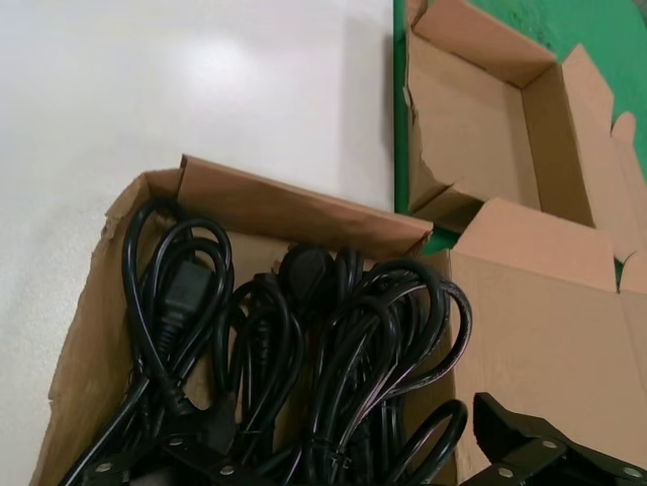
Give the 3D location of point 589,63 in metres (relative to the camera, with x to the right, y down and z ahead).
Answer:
(0.338, -0.233, 0.501)

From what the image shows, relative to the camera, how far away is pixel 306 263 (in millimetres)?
246

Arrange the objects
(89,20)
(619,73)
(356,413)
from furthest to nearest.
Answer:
(619,73), (89,20), (356,413)

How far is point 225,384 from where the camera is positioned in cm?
22.6

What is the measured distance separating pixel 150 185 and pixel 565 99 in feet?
1.472

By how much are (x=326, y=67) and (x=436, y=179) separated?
0.165m

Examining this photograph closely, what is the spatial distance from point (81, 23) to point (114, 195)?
0.466ft

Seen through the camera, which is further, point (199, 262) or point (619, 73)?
point (619, 73)

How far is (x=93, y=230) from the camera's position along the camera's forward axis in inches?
9.52

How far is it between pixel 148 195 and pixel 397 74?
0.288 m

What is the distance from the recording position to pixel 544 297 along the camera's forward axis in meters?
0.304

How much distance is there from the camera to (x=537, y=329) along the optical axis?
0.290 meters

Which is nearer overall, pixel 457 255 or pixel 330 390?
pixel 330 390

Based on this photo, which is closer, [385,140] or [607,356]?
[607,356]

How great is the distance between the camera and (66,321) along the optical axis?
0.219 metres

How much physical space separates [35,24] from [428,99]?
1.114 feet

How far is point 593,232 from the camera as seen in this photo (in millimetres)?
329

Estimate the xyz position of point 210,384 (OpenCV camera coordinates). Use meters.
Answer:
(-0.068, 0.082, 0.234)

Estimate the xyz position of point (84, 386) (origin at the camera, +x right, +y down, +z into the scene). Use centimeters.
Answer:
(-11.4, 6.7, 18.5)

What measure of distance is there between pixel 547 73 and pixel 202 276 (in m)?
0.472

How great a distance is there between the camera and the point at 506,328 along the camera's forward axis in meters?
0.280

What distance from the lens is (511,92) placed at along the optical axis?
489 mm

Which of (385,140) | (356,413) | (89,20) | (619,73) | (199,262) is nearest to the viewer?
(356,413)
